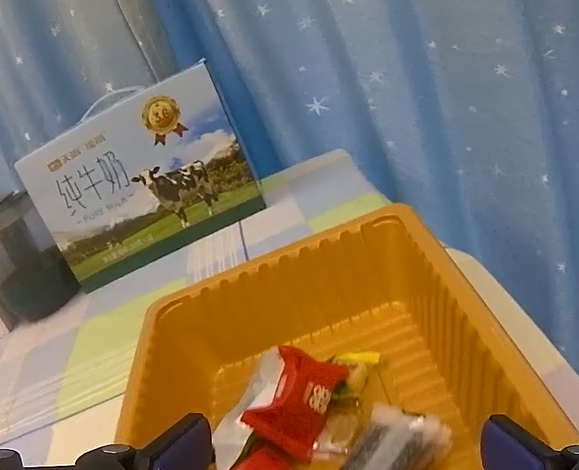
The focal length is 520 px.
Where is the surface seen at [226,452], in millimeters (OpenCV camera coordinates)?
(-38, 122, 280)

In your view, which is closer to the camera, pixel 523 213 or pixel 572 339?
pixel 523 213

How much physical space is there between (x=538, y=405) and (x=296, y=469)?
145mm

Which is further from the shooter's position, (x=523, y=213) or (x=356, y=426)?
(x=523, y=213)

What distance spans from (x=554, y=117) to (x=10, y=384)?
0.865 meters

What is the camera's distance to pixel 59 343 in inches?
22.47

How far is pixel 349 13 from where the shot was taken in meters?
0.734

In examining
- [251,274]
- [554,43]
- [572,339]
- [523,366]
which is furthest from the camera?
[572,339]

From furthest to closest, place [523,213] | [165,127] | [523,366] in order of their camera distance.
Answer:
[523,213] > [165,127] > [523,366]

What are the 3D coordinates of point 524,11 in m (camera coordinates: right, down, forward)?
(0.342, -0.349, 0.691)

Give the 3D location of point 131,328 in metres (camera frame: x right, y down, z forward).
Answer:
(-0.167, 0.095, 0.531)

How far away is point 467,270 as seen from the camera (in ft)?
1.299

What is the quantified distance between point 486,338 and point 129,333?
1.297ft

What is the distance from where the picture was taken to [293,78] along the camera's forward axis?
79.7 centimetres

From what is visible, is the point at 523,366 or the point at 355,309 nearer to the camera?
the point at 523,366

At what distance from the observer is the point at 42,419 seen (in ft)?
1.460

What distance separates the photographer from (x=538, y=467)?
0.284ft

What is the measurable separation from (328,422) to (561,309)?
767mm

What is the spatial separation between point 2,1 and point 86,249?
0.535 metres

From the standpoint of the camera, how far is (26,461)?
393 millimetres

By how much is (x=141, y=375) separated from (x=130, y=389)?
13 mm

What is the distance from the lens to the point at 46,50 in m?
0.860

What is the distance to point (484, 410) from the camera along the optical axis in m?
0.235
